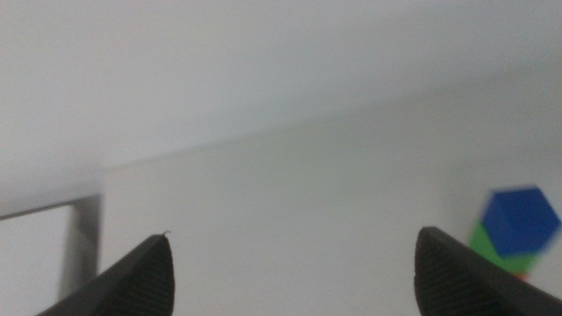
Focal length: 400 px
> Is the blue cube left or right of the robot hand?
right
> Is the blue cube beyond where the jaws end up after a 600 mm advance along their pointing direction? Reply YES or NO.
NO.
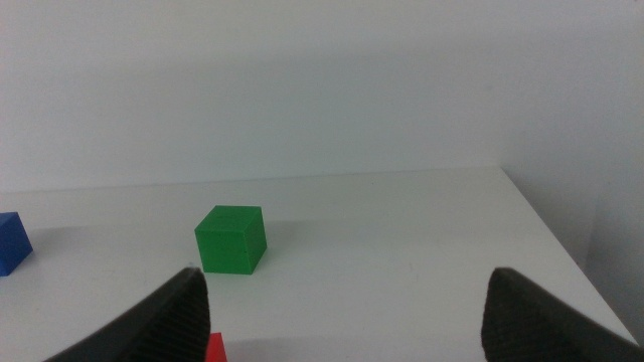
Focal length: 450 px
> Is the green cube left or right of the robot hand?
left
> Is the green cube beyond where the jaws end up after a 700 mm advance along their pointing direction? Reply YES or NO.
NO.
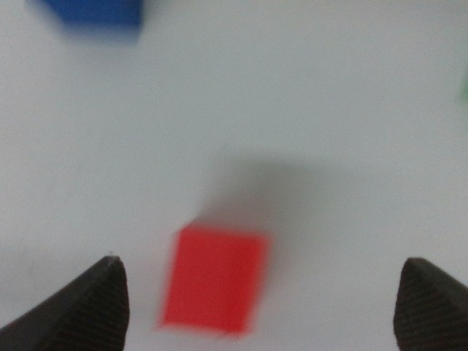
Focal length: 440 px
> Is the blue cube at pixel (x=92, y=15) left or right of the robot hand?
left
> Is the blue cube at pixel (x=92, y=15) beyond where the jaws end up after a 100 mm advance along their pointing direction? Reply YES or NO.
YES.
